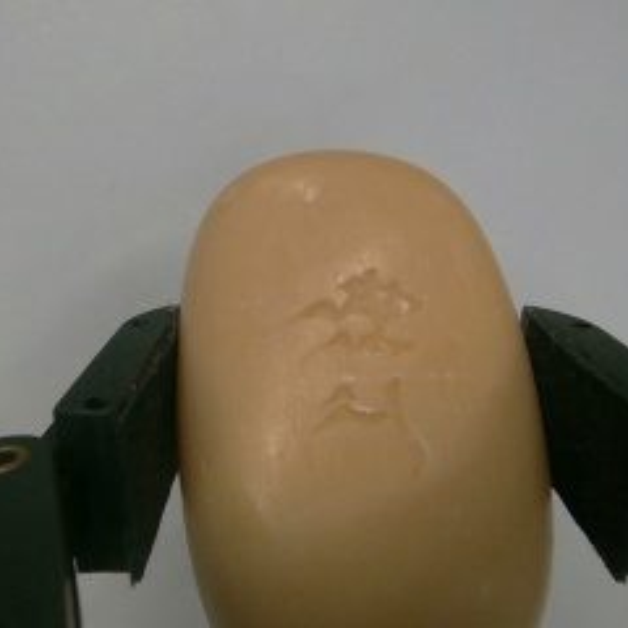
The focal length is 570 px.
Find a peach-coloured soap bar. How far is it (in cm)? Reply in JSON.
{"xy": [367, 488], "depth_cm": 7.0}
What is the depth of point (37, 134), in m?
0.223
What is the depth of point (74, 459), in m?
0.067
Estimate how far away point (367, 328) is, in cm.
7.9
